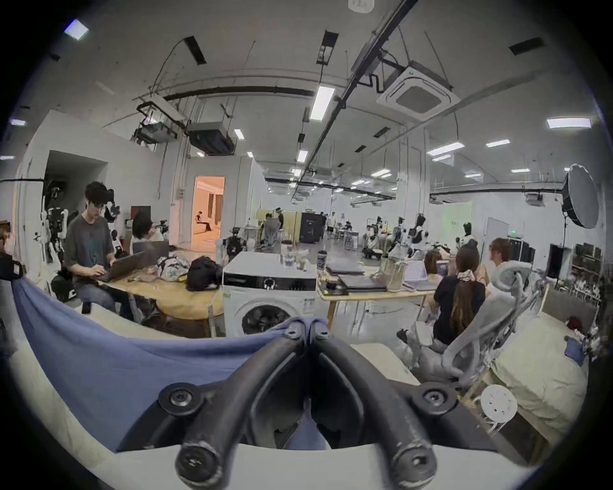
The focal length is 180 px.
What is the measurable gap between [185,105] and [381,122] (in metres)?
6.75

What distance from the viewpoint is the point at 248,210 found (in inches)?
236.42

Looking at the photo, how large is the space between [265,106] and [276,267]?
255.66 inches

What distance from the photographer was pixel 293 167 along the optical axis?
7828 mm

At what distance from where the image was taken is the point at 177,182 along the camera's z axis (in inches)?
182.60

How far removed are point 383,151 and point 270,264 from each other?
7.36 meters

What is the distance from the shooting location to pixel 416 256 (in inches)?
141.00

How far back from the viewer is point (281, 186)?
25.720 ft

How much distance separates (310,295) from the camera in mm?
1104

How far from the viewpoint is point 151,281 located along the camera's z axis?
0.89m

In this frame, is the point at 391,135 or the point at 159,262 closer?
the point at 159,262

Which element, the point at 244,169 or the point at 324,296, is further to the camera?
the point at 244,169

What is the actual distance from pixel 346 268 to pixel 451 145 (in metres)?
4.26

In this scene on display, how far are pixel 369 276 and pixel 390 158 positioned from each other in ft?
22.08

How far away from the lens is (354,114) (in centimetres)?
519.4

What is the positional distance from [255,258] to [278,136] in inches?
305.34

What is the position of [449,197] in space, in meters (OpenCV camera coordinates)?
(7.393, -2.460, 7.284)

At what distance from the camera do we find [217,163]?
518.5cm

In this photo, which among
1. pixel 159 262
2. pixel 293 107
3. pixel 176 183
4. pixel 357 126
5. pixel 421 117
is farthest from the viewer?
pixel 357 126

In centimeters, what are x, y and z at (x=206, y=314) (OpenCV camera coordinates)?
(-74.3, 51.9, 116.2)

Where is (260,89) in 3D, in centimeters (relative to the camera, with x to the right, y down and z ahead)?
(-86.9, -297.1, 254.3)

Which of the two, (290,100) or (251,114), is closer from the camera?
(290,100)

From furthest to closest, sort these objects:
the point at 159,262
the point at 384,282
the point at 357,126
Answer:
the point at 357,126 → the point at 384,282 → the point at 159,262
